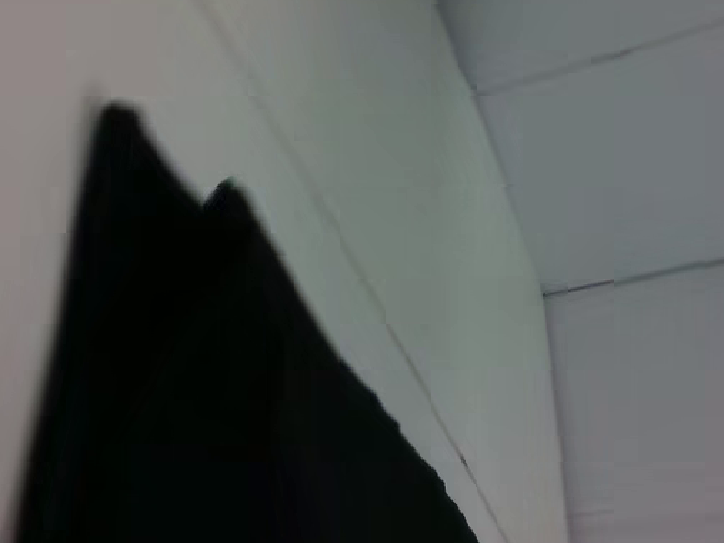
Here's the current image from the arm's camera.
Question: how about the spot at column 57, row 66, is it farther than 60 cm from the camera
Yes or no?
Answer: no

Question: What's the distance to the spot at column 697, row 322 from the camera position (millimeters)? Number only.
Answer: 1226

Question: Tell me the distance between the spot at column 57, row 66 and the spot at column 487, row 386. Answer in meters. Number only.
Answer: 0.601

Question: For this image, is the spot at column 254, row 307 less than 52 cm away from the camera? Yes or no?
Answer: yes

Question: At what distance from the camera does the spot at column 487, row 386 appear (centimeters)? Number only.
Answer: 81.2

